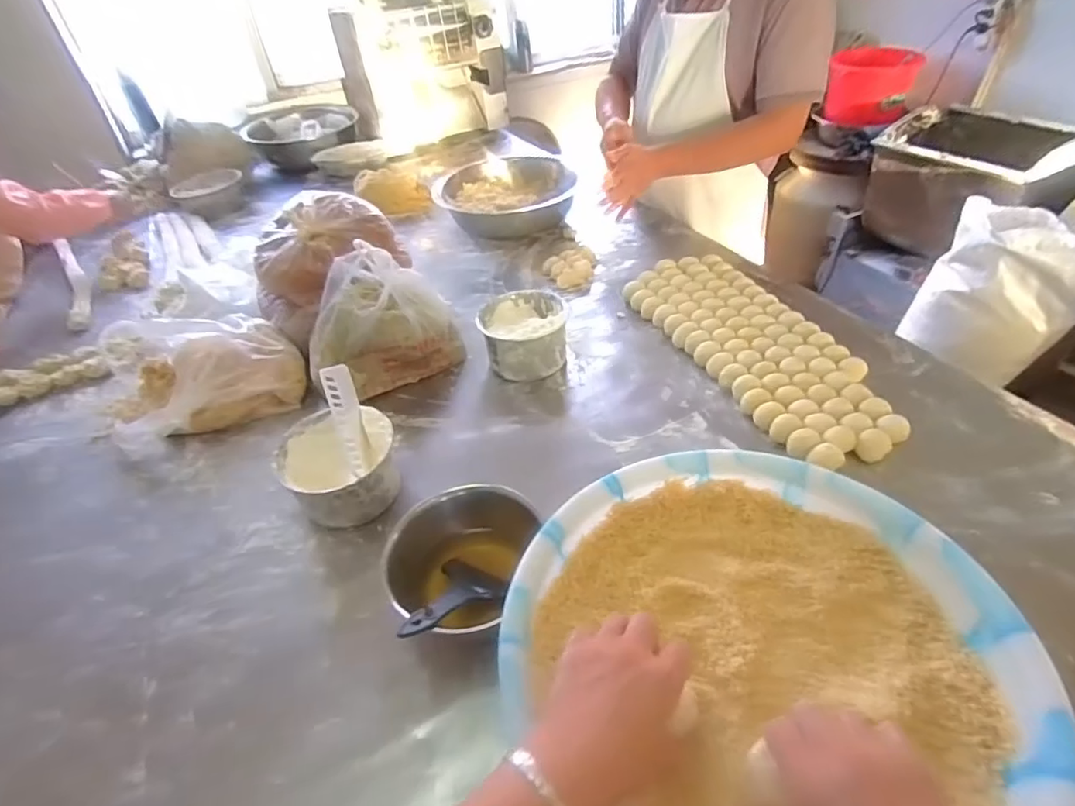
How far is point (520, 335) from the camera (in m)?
0.910
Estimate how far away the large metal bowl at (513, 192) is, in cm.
139.1
